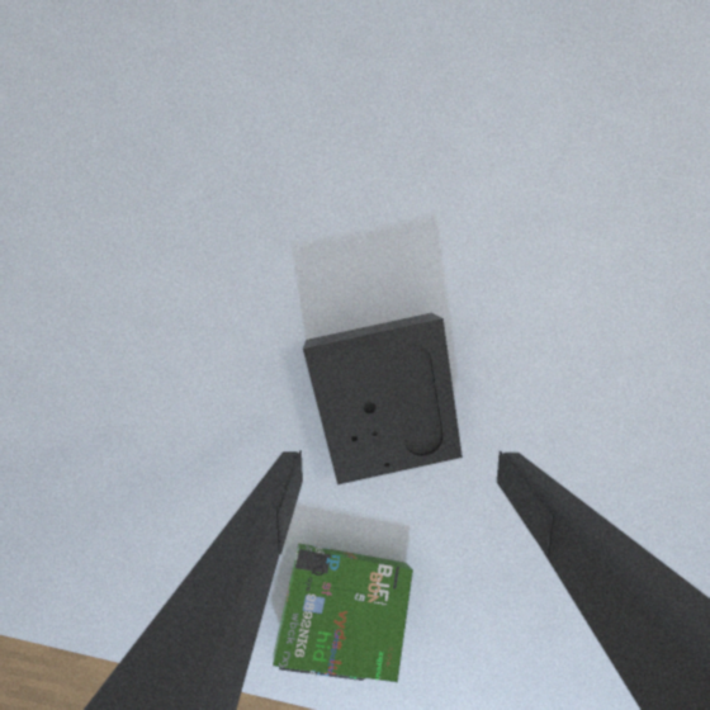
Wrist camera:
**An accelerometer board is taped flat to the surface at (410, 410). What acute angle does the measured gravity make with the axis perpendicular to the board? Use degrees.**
0°

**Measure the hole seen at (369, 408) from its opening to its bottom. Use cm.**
0.9cm

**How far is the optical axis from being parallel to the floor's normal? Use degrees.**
15°

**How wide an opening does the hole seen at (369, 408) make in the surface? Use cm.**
1.2cm

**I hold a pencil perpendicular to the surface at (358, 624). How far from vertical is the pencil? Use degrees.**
31°

